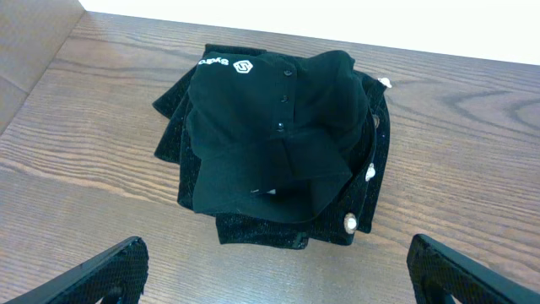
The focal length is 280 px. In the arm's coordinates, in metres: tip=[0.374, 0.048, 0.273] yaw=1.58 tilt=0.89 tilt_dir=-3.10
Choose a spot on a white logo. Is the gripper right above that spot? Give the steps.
White logo: pixel (245, 67)
Spot straight below the gripper: (277, 271)
Offset right in the image ≈ -0.042 m
Offset up in the image ≈ 0.239 m
Image right, in the arm's axes = (cos(yaw), sin(yaw)) = (cos(1.58), sin(1.58)) = (-0.009, 1.000)
Image up, in the arm's axes = (-sin(yaw), cos(yaw)) = (-1.000, -0.009)
Move = offset right × image right + offset up × image up = -0.042 × (-0.009, 1.000) + 0.239 × (-1.000, -0.009) = (-0.239, -0.044) m
New position = tip + move = (0.374, 0.048) + (-0.239, -0.044) = (0.135, 0.004) m
Length of the move = √((-0.239)² + (-0.044)²) = 0.243 m
Lined up (within 0.02 m)? 0.243 ≥ 0.02, so no
